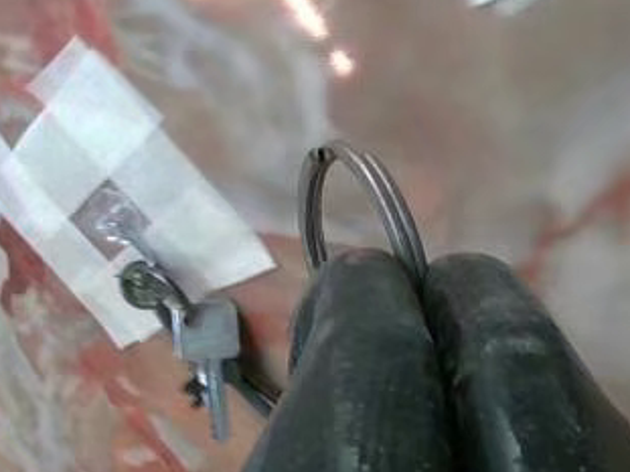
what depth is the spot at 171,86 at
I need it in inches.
11.1 inches
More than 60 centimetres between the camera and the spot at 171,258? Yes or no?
No
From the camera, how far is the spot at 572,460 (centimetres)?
5.7 centimetres
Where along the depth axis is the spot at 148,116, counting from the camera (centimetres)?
29.2 centimetres
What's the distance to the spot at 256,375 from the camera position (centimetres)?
32.1 centimetres
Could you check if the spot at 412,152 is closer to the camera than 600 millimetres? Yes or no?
Yes
